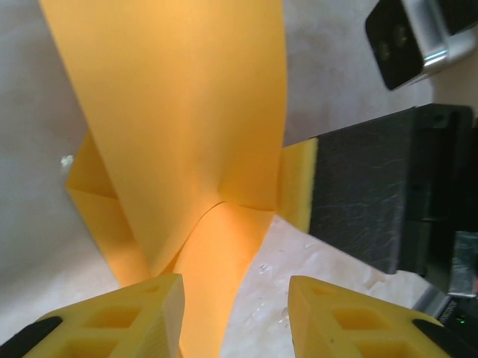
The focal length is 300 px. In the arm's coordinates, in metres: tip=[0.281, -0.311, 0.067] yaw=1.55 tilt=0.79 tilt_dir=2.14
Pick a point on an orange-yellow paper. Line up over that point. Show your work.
Orange-yellow paper: at (178, 80)
Spot straight below the gripper: (169, 254)
Offset right in the image ≈ 0.004 m
Offset up in the image ≈ 0.077 m
Image right, in the arm's axes = (cos(yaw), sin(yaw)) = (cos(1.55), sin(1.55)) = (0.021, 1.000)
Image up, in the arm's axes = (-sin(yaw), cos(yaw)) = (-1.000, 0.021)
Move = offset right × image right + offset up × image up = 0.004 × (0.021, 1.000) + 0.077 × (-1.000, 0.021) = (-0.077, 0.006) m
New position = tip + move = (0.281, -0.311) + (-0.077, 0.006) = (0.204, -0.305) m
Length of the move = √((-0.077)² + 0.006²) = 0.077 m
Lined up before the move (within 0.02 m)? 0.077 ≥ 0.02, so no
